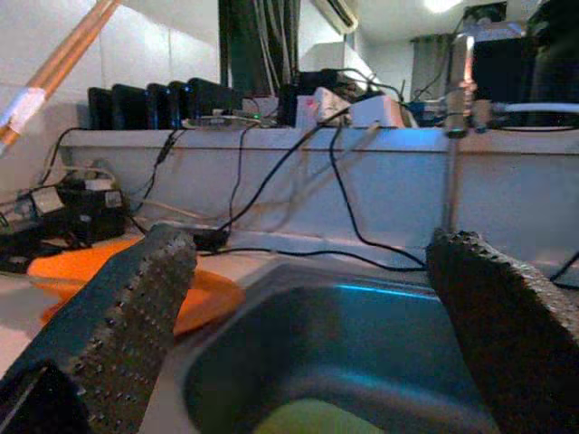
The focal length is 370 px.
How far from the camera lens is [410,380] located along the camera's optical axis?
52.3cm

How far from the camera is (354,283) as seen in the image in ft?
1.833

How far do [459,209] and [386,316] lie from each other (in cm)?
19.9

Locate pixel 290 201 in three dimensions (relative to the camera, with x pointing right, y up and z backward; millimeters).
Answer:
(4, 24, -663)

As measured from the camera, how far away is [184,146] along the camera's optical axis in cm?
73.0

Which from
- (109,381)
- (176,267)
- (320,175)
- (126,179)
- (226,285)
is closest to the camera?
(109,381)

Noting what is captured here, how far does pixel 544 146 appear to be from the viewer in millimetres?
480

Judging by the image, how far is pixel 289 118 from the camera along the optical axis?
2.283ft

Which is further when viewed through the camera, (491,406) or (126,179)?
(126,179)

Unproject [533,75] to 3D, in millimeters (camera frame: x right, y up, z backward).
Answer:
(400, 227, -589)

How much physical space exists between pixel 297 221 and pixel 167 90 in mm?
433

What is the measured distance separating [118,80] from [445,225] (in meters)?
0.940

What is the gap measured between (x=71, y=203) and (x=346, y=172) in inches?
22.58

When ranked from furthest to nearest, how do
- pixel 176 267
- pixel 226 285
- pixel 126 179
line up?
pixel 126 179 → pixel 226 285 → pixel 176 267

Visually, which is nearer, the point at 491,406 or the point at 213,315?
the point at 491,406

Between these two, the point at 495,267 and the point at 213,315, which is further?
the point at 213,315

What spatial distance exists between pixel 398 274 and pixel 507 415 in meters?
0.530

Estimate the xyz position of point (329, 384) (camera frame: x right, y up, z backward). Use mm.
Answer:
(62, -257, -546)

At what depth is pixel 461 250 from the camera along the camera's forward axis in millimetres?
85

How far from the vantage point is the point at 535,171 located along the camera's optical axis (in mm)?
504

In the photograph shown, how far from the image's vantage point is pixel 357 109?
56.3 centimetres

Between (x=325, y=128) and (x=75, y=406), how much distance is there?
583mm

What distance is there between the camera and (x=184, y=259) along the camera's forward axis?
92 mm
